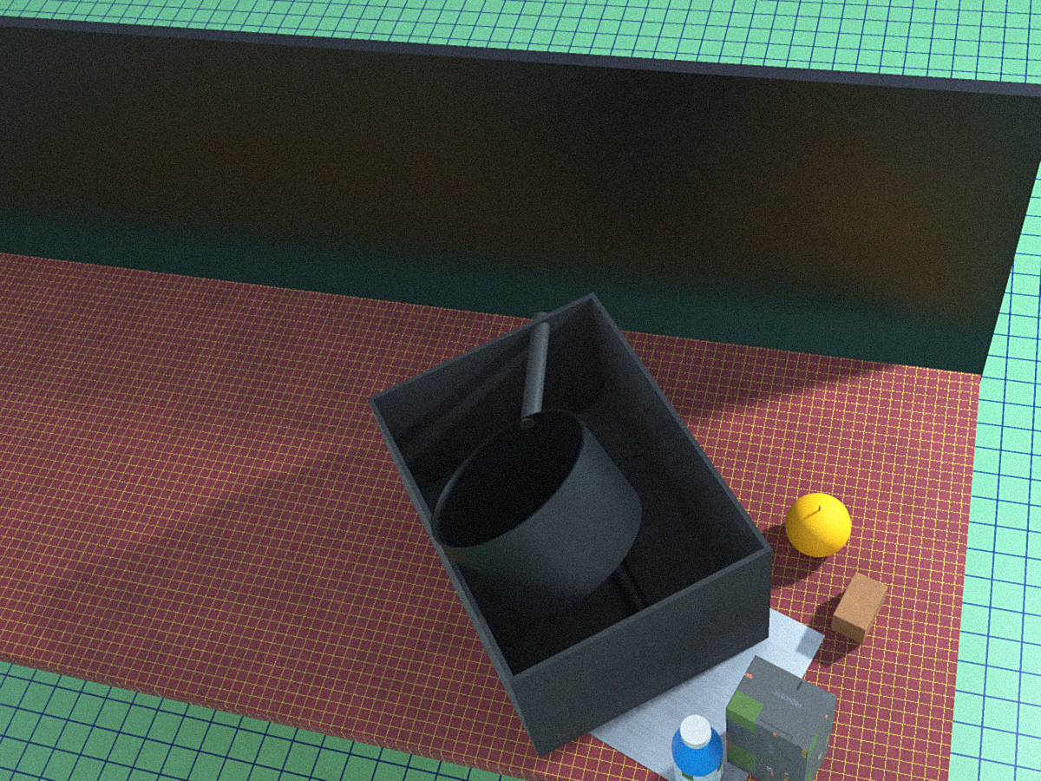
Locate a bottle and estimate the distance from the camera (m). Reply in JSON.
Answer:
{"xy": [697, 751], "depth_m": 1.250}

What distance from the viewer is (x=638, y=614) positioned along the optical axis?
1.258 m

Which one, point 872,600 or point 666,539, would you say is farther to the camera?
point 666,539

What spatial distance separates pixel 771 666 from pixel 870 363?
543mm

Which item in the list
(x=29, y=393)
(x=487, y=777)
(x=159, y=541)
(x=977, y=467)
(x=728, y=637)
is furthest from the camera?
(x=977, y=467)

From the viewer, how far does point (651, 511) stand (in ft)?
5.149

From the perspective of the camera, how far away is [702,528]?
4.903 feet

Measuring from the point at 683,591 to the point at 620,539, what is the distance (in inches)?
3.26

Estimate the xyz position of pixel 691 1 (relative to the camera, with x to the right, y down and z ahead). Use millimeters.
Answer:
(447, -1016, 3260)

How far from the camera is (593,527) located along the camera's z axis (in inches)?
49.88

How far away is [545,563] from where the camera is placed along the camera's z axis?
125.8 centimetres

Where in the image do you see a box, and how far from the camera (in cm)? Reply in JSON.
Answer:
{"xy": [859, 607], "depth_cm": 142.0}

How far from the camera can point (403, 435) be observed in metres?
1.536

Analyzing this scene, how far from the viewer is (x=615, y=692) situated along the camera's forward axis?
54.00 inches

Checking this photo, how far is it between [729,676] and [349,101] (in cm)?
84.8

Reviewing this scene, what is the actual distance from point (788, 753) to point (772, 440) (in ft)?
1.551

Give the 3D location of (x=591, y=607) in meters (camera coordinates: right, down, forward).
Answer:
(0.085, 0.262, 1.506)

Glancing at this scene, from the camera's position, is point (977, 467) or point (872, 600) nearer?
point (872, 600)

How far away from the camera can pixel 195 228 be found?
191.3 centimetres
